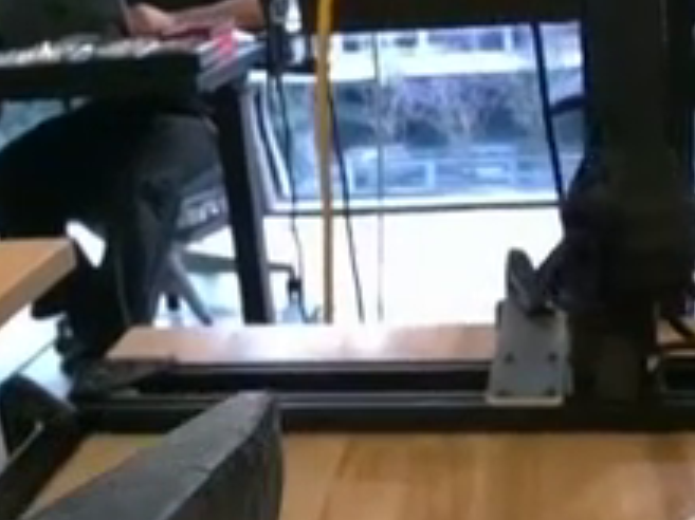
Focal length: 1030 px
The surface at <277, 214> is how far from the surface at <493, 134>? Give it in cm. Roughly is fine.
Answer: about 97 cm
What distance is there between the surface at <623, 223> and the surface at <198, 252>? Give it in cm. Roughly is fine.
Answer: about 220 cm
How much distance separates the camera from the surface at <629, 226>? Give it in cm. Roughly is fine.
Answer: about 60 cm
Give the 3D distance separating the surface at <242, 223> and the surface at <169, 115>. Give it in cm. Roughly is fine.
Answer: about 31 cm
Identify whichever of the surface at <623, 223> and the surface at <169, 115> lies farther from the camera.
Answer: the surface at <169, 115>
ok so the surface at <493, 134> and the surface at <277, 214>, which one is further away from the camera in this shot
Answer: the surface at <493, 134>
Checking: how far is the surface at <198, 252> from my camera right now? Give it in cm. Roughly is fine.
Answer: about 273 cm
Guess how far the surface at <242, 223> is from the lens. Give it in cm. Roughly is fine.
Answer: about 251 cm
